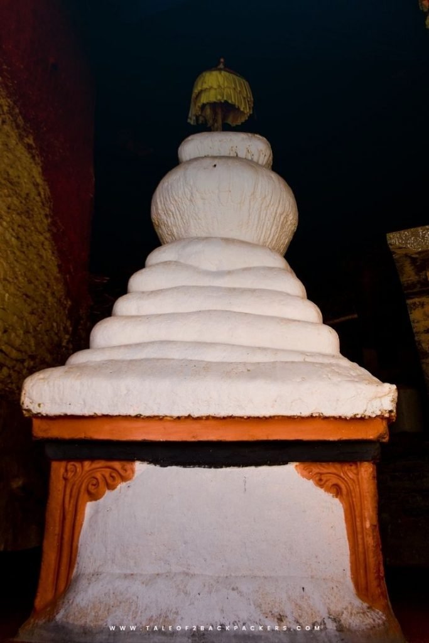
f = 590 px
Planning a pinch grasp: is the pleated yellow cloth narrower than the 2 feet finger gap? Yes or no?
Yes
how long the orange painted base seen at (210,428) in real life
3 feet
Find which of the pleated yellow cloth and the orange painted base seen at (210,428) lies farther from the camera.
The pleated yellow cloth
